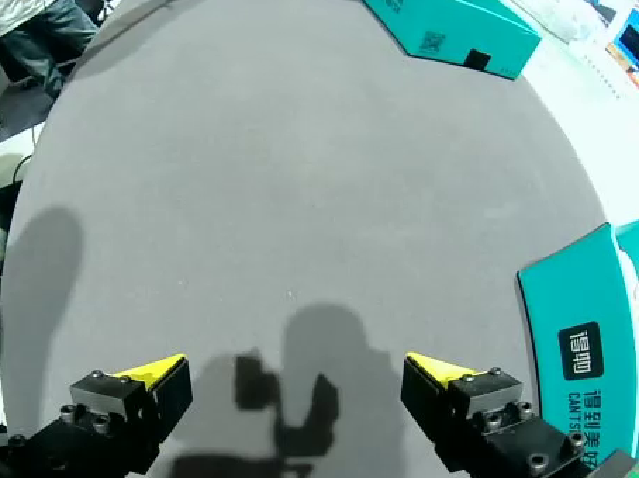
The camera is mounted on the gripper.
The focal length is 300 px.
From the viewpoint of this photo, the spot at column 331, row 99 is 36.0 cm away.
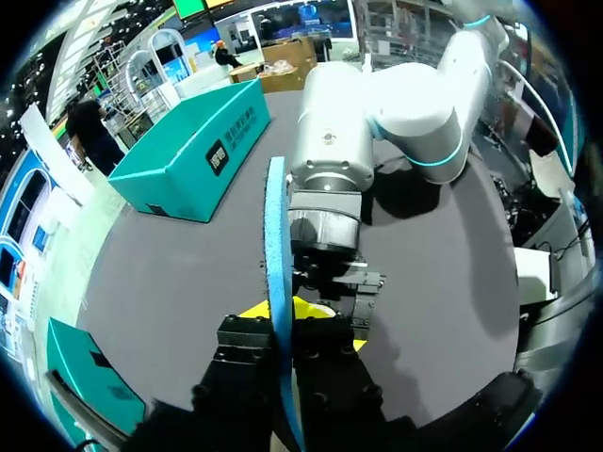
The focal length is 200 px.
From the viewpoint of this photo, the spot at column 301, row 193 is 18.9 cm away.
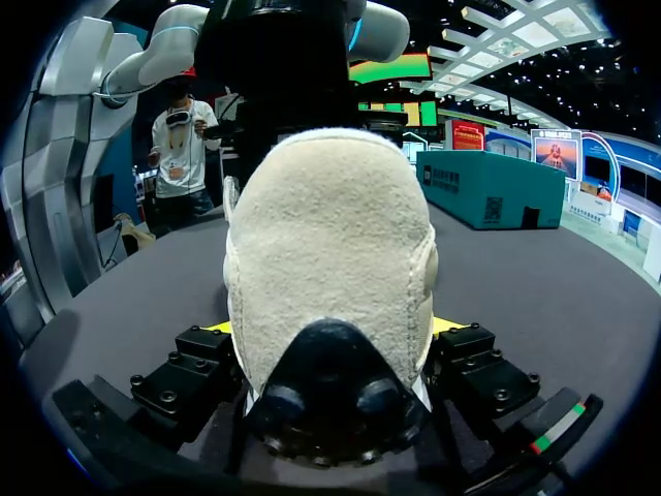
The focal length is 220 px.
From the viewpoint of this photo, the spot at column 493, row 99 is 431.0 cm away.
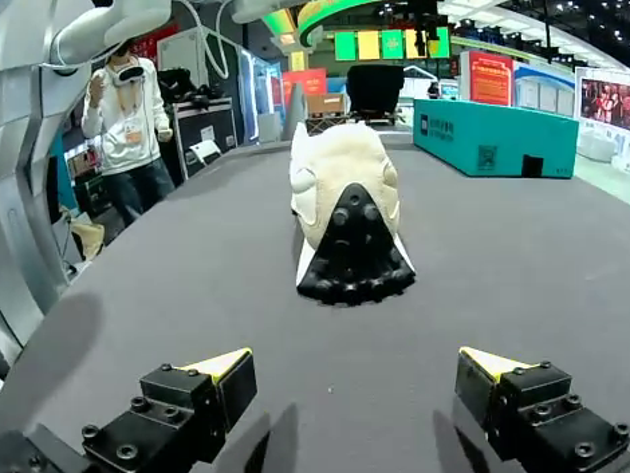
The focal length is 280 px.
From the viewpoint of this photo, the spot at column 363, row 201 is 17.4 cm away.
